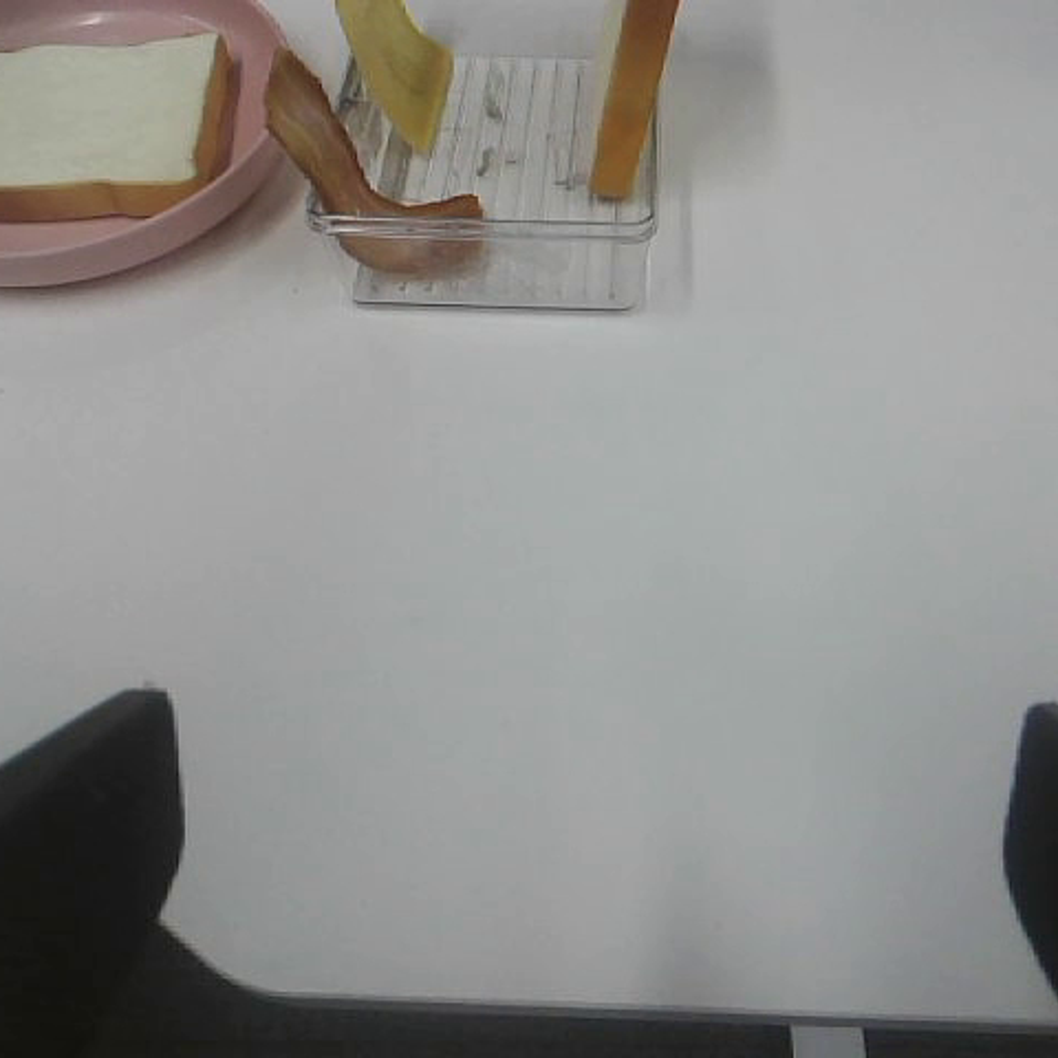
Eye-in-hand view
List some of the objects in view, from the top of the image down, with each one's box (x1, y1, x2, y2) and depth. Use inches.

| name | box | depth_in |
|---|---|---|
| yellow cheese slice | [335, 0, 454, 154] | 19.6 |
| white bread slice | [586, 0, 679, 198] | 16.7 |

